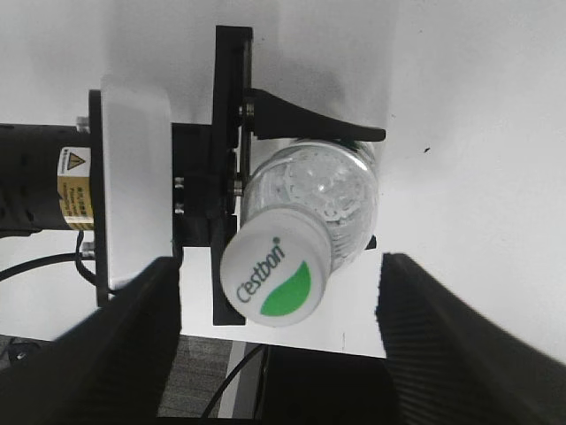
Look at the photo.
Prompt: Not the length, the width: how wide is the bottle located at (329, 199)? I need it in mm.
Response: 55 mm

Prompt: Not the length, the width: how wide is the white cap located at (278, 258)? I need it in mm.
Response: 29 mm

